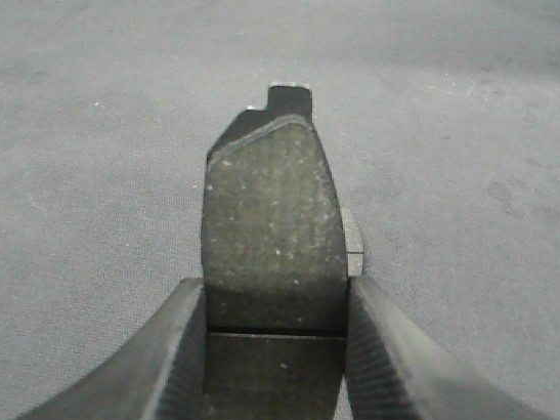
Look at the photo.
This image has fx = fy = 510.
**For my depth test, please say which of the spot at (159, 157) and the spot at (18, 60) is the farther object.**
The spot at (18, 60).

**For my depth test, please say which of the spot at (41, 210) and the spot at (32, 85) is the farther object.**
The spot at (32, 85).

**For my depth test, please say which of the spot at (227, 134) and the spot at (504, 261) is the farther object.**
The spot at (504, 261).

